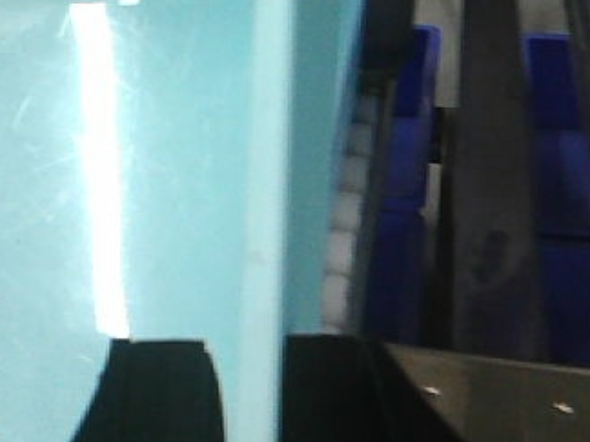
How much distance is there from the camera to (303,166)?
5.64 inches

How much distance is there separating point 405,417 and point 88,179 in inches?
5.41

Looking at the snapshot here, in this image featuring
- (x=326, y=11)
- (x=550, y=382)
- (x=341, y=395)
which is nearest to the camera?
(x=341, y=395)

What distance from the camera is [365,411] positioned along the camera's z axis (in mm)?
97

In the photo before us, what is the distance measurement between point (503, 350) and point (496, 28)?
0.987 feet

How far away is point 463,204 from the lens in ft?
1.720

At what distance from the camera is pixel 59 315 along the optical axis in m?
0.206

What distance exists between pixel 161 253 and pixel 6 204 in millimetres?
40

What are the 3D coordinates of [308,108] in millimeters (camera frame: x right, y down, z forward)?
(2, -19, 152)

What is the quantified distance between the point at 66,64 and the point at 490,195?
0.359 metres

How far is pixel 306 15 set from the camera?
14.6 cm

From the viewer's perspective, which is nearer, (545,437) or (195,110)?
(195,110)

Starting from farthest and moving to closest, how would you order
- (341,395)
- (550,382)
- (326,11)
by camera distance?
(550,382) → (326,11) → (341,395)

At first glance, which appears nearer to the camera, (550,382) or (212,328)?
(212,328)

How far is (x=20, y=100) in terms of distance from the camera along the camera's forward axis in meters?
0.217

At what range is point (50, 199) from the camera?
21.4 cm

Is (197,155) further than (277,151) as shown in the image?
Yes

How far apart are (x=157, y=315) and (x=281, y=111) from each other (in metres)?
0.088

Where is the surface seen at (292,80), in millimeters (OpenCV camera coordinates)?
(0, -20, 130)

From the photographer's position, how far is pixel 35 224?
0.212 metres

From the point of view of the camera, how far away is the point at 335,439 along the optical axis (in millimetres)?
91

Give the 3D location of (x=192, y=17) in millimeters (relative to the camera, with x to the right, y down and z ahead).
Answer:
(-25, -50, 218)

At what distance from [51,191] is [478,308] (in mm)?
308
